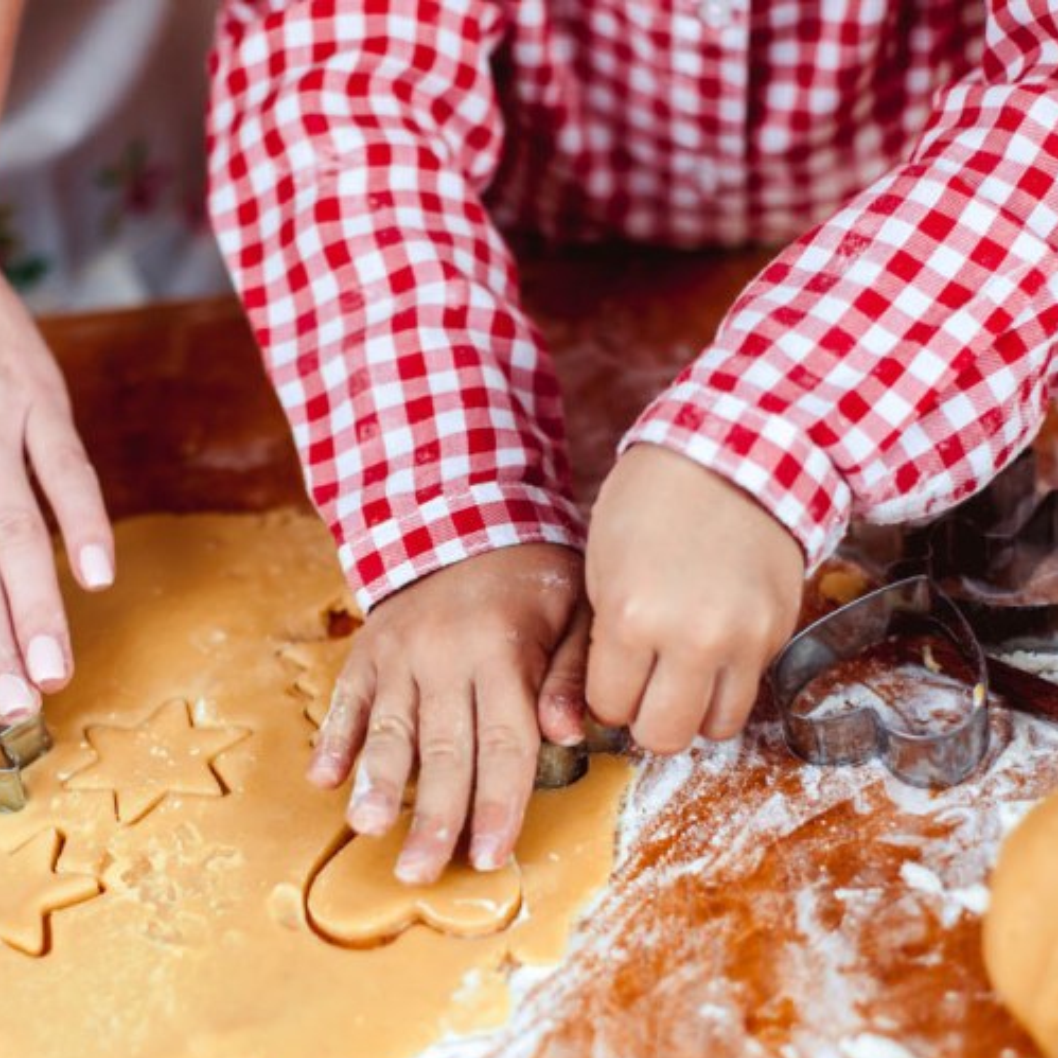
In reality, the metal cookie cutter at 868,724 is 6.5 cm wide.
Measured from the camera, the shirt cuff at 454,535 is 73.9 cm away.
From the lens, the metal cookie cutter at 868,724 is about 70.6 cm away.
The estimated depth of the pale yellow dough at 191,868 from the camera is 70.9 cm.
